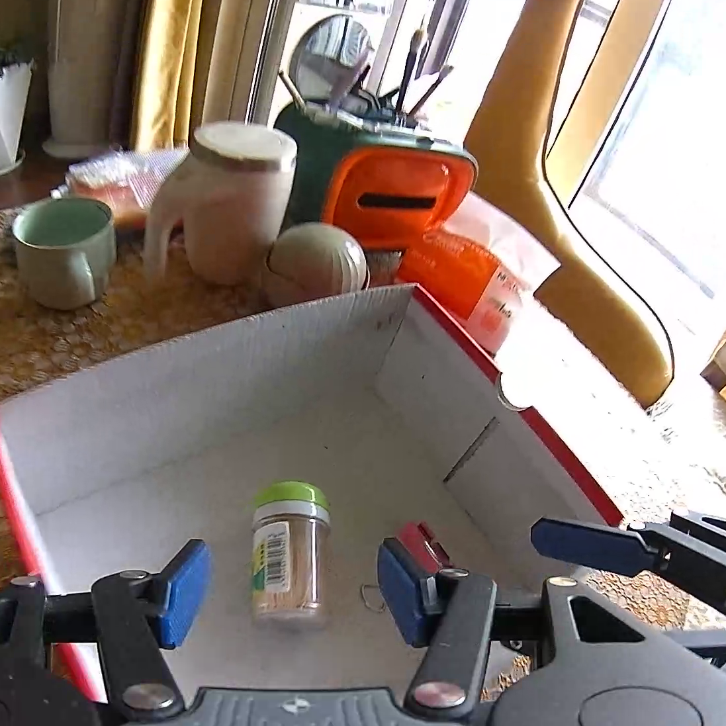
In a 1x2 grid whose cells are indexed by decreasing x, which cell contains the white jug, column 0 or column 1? column 1
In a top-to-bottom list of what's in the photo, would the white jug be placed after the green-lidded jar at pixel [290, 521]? no
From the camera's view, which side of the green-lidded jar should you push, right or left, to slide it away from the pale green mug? left
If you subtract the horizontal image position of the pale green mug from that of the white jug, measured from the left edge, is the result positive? yes
